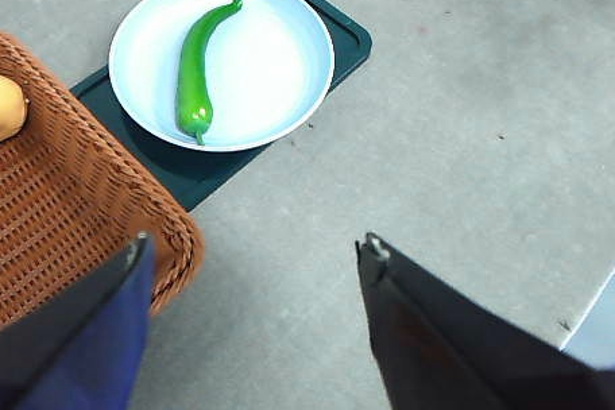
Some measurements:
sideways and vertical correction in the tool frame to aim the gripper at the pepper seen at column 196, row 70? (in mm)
56 mm to the left; 69 mm down.
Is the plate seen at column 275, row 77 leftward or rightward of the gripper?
Right.
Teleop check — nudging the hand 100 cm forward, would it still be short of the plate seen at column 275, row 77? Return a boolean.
False
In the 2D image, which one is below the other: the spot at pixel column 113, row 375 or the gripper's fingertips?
The spot at pixel column 113, row 375.
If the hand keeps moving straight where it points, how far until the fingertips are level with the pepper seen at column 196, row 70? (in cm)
41.8 cm.
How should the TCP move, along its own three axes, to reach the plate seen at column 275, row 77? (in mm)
16 mm to the right; 81 mm down; 438 mm forward.
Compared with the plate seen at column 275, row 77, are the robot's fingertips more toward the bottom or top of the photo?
Bottom.
